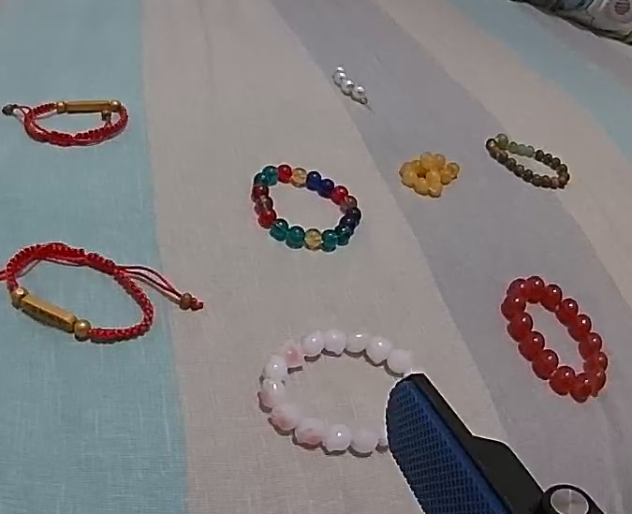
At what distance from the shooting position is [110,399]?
0.720ft

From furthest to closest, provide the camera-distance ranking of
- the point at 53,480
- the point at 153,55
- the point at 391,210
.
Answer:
the point at 153,55
the point at 391,210
the point at 53,480

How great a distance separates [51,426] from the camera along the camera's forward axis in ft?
0.668

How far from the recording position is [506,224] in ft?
1.217

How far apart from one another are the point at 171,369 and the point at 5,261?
101mm

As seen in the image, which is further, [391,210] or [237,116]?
[237,116]

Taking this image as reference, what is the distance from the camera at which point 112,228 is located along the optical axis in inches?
11.16

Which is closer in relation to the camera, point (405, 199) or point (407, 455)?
point (407, 455)

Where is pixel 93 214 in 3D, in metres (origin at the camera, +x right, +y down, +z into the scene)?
(-0.117, -0.022, 0.287)

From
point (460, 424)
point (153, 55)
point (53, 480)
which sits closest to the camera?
point (460, 424)

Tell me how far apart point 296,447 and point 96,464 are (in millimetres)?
80

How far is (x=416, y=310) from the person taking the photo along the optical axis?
0.976 feet

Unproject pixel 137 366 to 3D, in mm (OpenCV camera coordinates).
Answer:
(-75, 47, 234)

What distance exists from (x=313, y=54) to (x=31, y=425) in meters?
0.404

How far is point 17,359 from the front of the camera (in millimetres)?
219

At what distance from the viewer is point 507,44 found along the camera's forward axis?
2.162 feet

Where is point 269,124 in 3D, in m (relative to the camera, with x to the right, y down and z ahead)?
(-0.030, -0.090, 0.387)

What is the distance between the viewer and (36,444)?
19.6cm

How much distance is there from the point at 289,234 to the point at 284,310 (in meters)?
0.049

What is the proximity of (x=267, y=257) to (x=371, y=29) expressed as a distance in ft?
1.271

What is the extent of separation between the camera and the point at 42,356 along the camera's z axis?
0.735ft

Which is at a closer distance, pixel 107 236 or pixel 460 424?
pixel 460 424

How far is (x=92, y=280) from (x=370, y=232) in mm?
157
